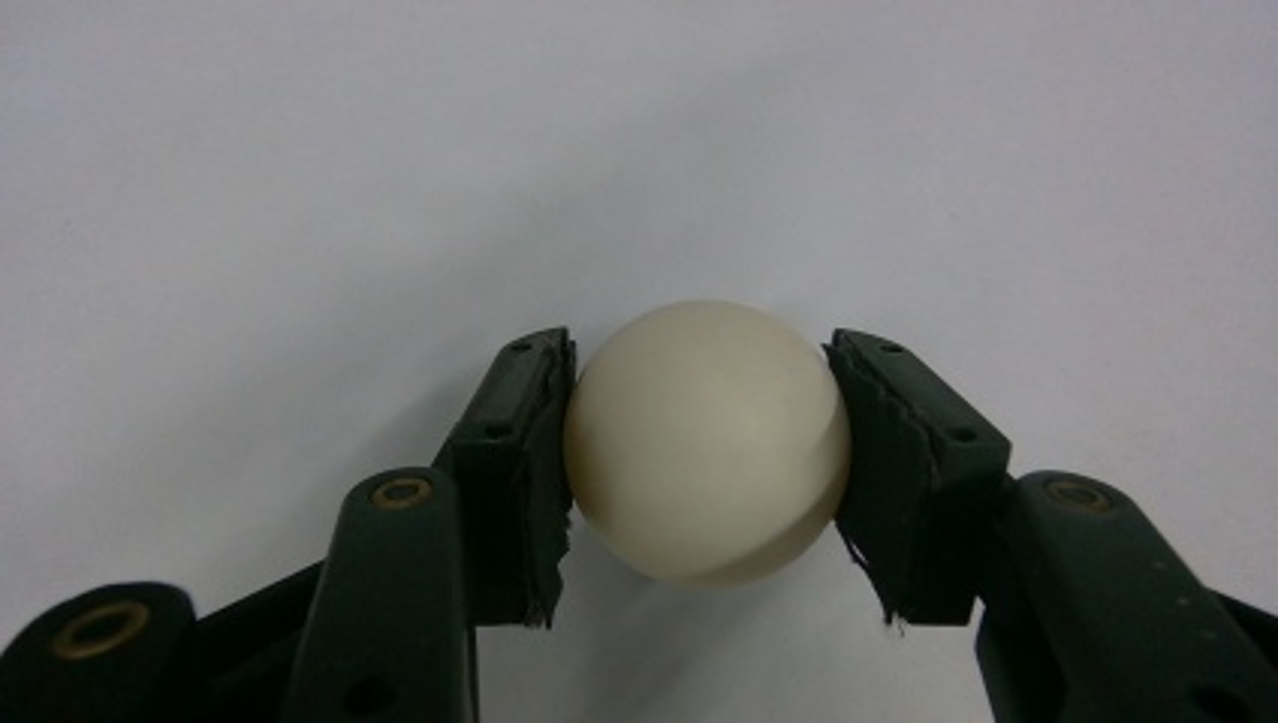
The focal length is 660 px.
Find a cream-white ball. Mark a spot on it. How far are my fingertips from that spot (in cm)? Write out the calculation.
Where the fingertips would meet: pixel (695, 405), depth ≈ 11.4 cm
Cream-white ball: pixel (703, 441), depth ≈ 7.5 cm
Ahead = object depth - fingertip depth = 7.5 - 11.4 = -3.9 cm
Right of the fingertips ≈ -0.2 cm
Down from the fingertips ≈ 0.2 cm
Straight-line distance = sqrt(ahead^2 + right^2 + down^2) = sqrt((-3.9)^2 + (-0.2)^2 + 0.2^2) = 3.9 cm
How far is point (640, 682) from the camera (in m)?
0.122
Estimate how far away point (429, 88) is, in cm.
15.4
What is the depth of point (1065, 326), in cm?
14.0
